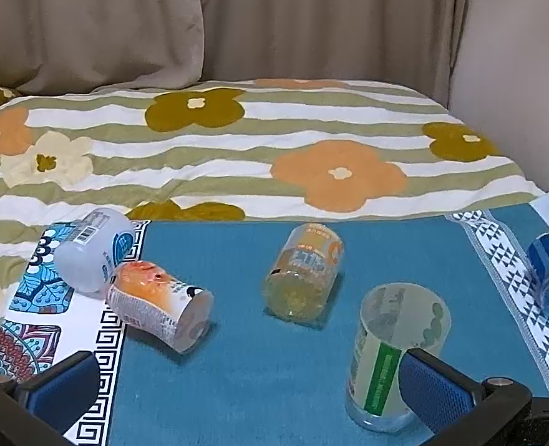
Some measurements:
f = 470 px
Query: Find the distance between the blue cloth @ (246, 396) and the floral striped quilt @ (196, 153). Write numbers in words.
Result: thirty-one inches
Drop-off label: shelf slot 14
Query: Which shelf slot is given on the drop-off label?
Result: slot 14
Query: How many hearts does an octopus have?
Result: three
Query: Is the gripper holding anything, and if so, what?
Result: no, nothing is held
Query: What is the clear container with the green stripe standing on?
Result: the blue cloth
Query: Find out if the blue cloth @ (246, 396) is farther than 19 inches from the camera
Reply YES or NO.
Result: NO
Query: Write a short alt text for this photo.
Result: Several clear containers with printed labels sit on a blue patterned cloth in front of a floral striped bedspread.
